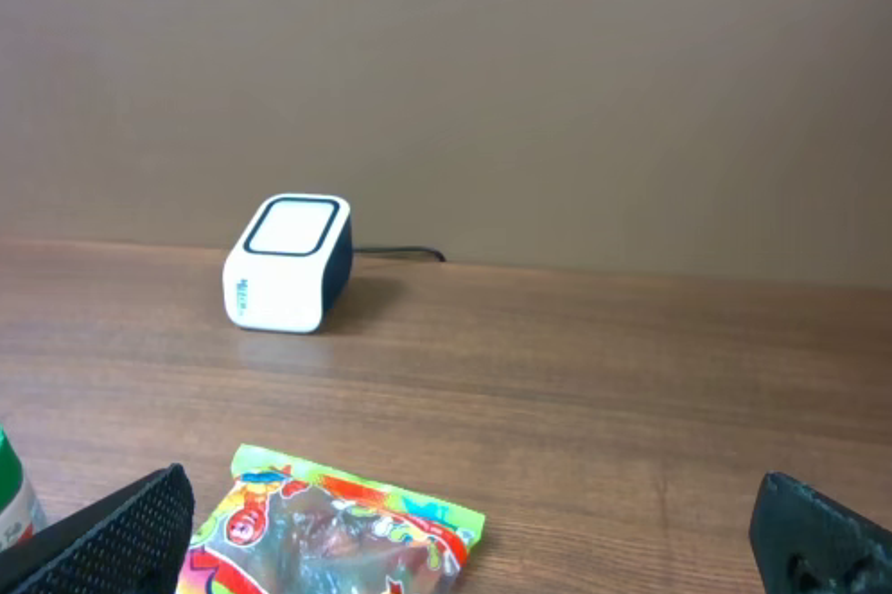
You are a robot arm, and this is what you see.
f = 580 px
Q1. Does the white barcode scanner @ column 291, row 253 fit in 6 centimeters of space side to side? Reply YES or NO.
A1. NO

